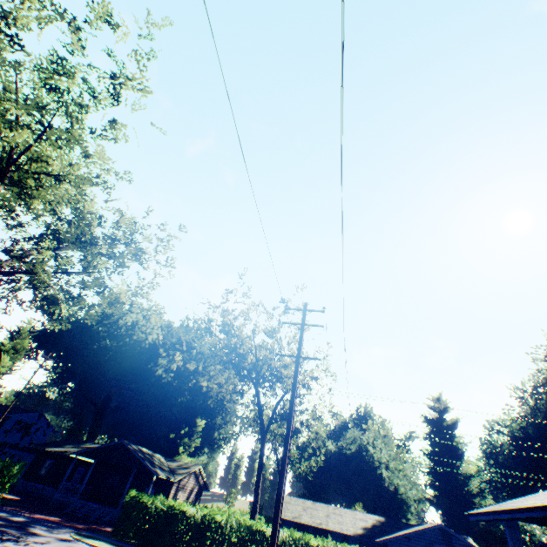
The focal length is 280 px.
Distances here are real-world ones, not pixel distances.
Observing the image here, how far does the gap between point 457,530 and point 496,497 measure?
36.0ft

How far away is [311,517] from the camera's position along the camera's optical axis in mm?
31108

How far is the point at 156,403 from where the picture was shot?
52.6 m

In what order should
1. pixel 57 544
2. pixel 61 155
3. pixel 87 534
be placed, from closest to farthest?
pixel 61 155 → pixel 57 544 → pixel 87 534

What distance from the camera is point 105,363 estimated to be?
54296 mm

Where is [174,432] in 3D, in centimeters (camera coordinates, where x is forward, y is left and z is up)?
(5584, 1979, -3186)

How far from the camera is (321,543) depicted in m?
19.0

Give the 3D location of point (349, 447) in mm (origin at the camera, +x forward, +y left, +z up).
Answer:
(59962, -16359, -37513)

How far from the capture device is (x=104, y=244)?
62.0 ft

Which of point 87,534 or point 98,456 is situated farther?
point 98,456

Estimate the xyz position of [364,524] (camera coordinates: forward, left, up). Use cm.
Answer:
(3114, -1015, -2814)

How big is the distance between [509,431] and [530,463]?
4031 millimetres

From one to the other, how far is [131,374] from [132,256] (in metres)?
48.8

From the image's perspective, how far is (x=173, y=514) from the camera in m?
21.1

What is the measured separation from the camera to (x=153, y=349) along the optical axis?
61386mm

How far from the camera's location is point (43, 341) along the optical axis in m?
57.2

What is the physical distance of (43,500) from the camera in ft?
104

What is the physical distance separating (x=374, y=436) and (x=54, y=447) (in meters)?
58.7

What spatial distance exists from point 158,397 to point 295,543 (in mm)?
41834

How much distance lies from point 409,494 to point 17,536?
54.5m

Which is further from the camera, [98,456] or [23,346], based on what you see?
[23,346]

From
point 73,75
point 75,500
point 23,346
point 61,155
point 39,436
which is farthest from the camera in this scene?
point 39,436
